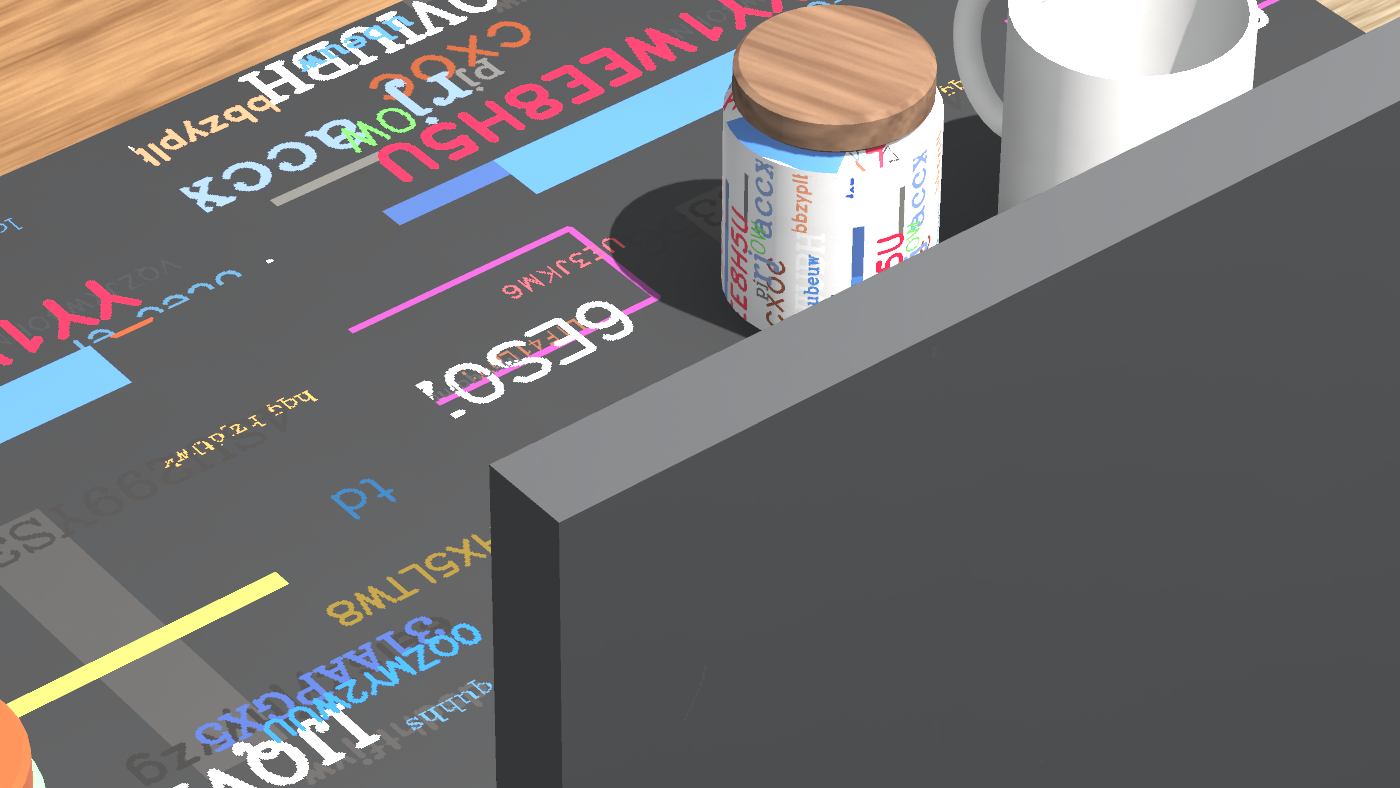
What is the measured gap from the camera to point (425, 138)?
2034 mm

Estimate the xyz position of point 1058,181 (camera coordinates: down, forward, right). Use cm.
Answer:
(-7.3, 192.8, 12.4)

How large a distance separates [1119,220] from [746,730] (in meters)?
0.12

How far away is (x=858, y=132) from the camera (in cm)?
187.9

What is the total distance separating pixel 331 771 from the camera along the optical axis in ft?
5.81

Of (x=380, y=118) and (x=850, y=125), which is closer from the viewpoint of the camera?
(x=850, y=125)

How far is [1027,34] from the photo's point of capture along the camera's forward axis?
1.91m

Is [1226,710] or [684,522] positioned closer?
[684,522]

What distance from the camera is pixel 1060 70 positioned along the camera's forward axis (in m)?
1.90

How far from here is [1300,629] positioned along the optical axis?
1.13 meters

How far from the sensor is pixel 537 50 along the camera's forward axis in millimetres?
2078

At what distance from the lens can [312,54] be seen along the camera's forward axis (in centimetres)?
207.5

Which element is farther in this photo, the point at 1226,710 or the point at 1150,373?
the point at 1226,710

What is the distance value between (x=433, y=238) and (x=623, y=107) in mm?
104

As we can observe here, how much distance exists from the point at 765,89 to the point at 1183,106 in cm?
14.3

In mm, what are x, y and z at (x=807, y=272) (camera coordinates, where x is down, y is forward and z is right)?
(-42, 1913, 37)

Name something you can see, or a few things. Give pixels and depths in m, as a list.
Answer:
- jar [826,157]: 1.886 m

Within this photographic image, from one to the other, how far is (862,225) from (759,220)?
0.119 feet
